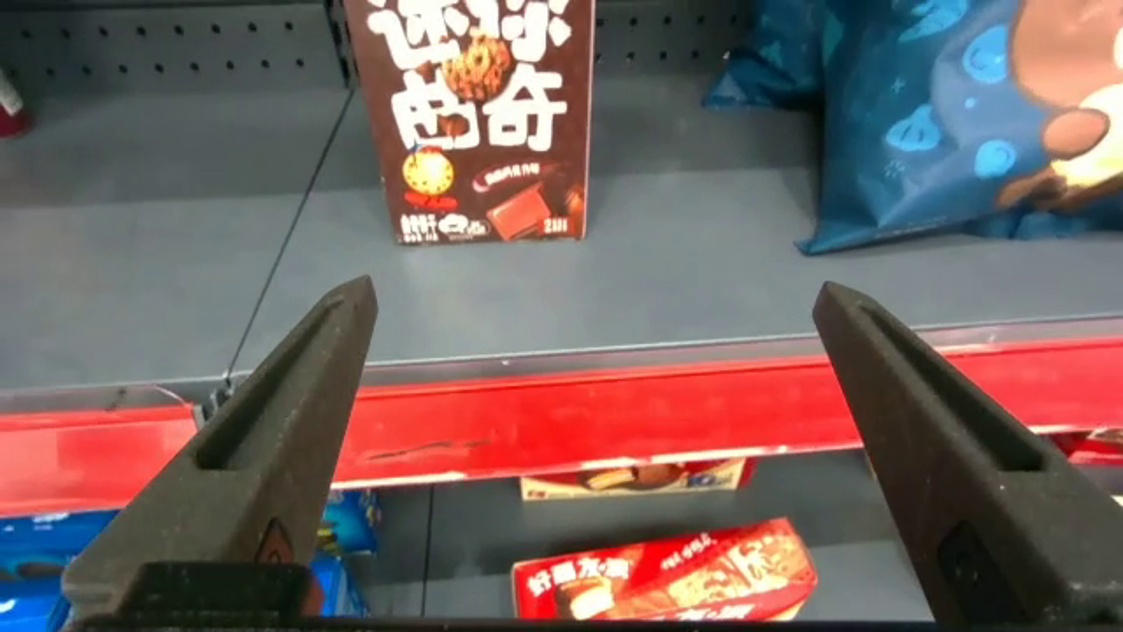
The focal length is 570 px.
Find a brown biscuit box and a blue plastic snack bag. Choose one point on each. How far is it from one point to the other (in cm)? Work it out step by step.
Brown biscuit box: at (474, 64), depth ~ 21.6 cm
Blue plastic snack bag: at (976, 81), depth ~ 22.7 cm
Difference across the image ~ 19.8 cm
Depth difference = 22.7 - 21.6 = 1.1 cm
Distance = sqrt(difference across the image**2 + depth difference**2) = sqrt(19.8**2 + 1.1**2) = 19.8 cm
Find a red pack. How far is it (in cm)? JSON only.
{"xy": [734, 573], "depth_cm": 46.5}
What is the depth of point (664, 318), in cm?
23.1
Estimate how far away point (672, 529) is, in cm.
62.1
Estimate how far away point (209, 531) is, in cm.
6.7
